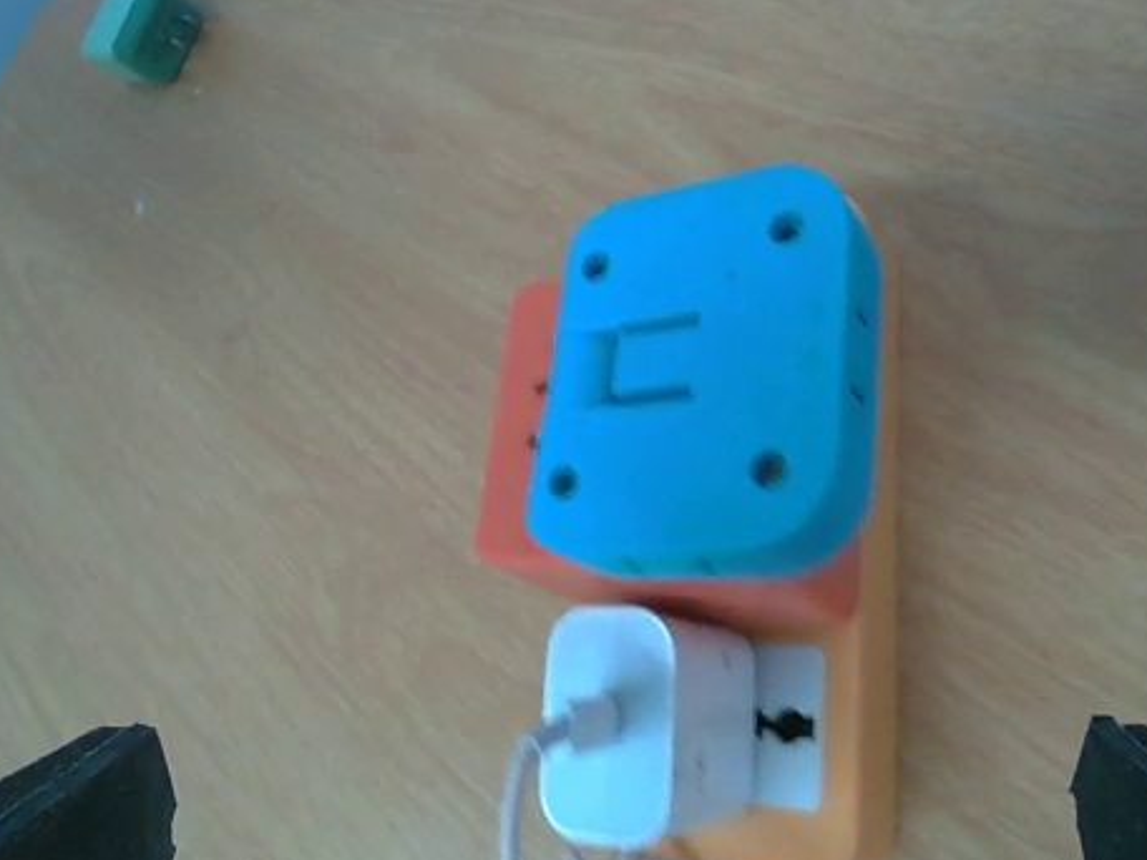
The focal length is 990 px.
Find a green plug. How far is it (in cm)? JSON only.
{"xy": [144, 31], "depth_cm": 44.8}
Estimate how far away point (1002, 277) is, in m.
0.249
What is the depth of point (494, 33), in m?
0.367
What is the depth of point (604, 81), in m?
0.334
